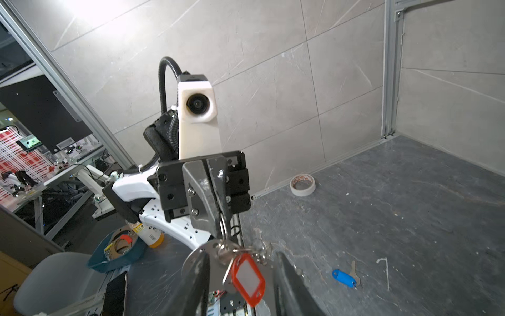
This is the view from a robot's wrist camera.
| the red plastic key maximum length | 3.4 cm. |
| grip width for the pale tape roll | 9.6 cm. |
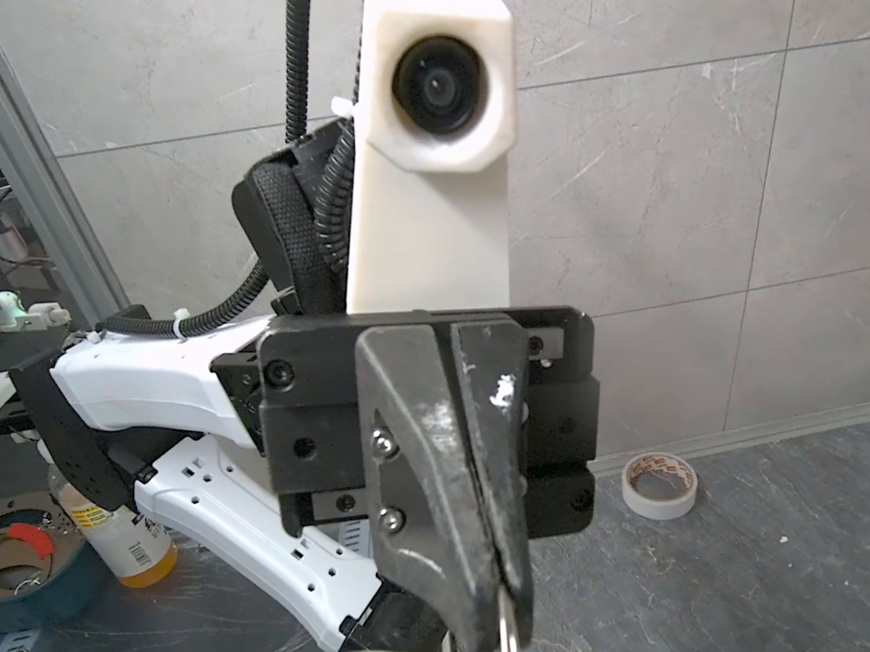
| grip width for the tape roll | 9.4 cm. |
